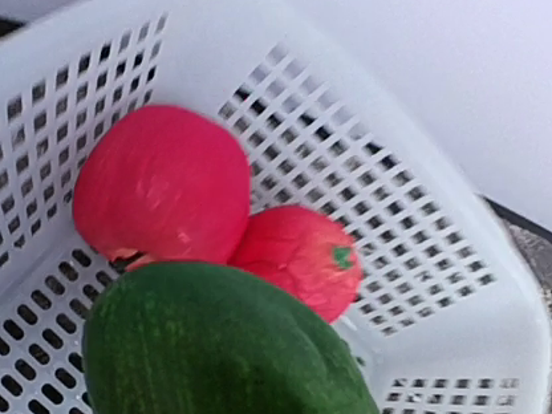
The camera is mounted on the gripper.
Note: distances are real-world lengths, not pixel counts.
How far is the spot at pixel (551,402) to the spot at pixel (455,366)? ~10.1 inches
How far does the spot at pixel (380,153) lie from the point of view of this shot? ~8.4 inches
Relative to the camera, is the spot at pixel (551,402) farther off than the spot at pixel (235,394)? Yes
Which of the spot at pixel (455,366) and the spot at pixel (275,239) is at the front, depth-wise? The spot at pixel (275,239)
Is the spot at pixel (175,27) at a shallower depth than the spot at pixel (401,345)? Yes
Length of the straight line joining the spot at pixel (175,27) and the spot at pixel (401,345)? ~8.4 inches
